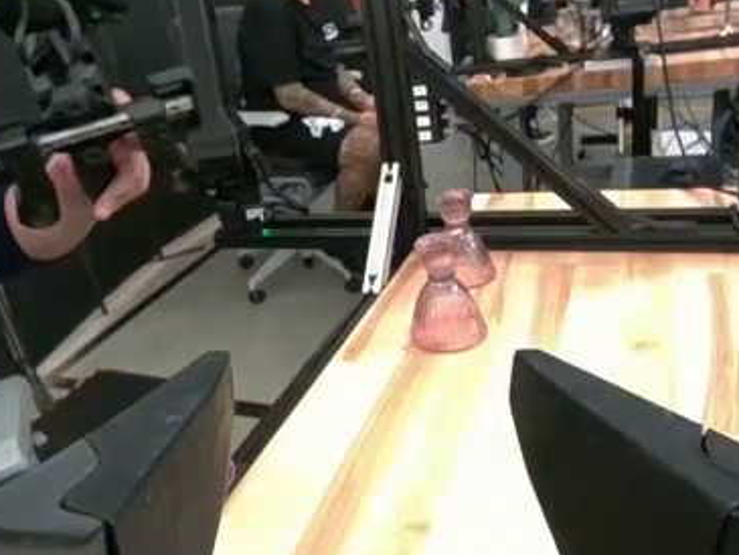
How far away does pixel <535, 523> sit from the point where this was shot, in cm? Roughly 38.5 centimetres from the viewpoint.
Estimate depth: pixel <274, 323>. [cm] Approximately 250.1 centimetres.
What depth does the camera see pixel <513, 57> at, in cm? It's 179.3 centimetres away.
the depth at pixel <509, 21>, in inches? The camera is 70.1 inches from pixel <509, 21>.
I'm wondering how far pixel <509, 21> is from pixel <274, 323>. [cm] My estimate is 133.9 centimetres.
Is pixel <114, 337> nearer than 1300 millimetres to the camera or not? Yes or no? no
